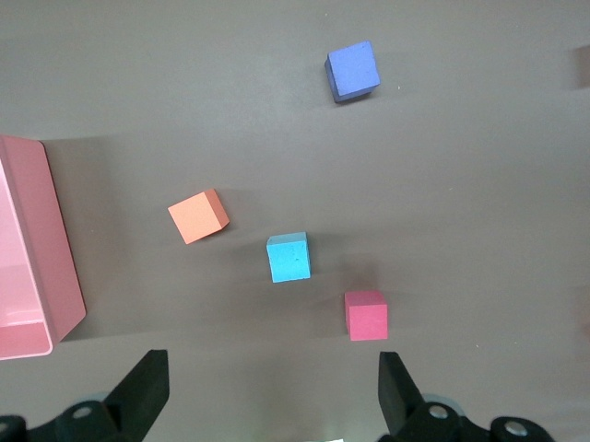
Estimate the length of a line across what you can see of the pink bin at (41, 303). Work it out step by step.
Physical span ≈ 31.7 cm
Opposite edges: (42, 145), (42, 354)
Span in pixels = 354 - 145 = 209 px
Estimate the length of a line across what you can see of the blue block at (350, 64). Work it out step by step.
Physical span ≈ 6.5 cm
Opposite edges: (345, 47), (359, 95)
Span in pixels = sqrt((359 - 345)^2 + (95 - 47)^2) = 50 px
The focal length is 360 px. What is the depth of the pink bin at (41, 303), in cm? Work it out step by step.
Distance = focal length * physical span / span in pixels = 360 * 31.7 / 209 = 54.6 cm
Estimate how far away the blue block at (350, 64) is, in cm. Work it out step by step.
Distance = focal length * physical span / span in pixels = 360 * 6.5 / 50 = 46.8 cm
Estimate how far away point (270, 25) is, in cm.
52.4
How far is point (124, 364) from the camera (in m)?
0.635
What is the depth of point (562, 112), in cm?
54.8
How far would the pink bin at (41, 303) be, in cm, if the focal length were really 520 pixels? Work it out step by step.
Distance = focal length * physical span / span in pixels = 520 * 31.7 / 209 = 78.9 cm
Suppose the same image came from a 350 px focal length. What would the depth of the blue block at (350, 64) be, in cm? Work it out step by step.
Distance = focal length * physical span / span in pixels = 350 * 6.5 / 50 = 45.5 cm
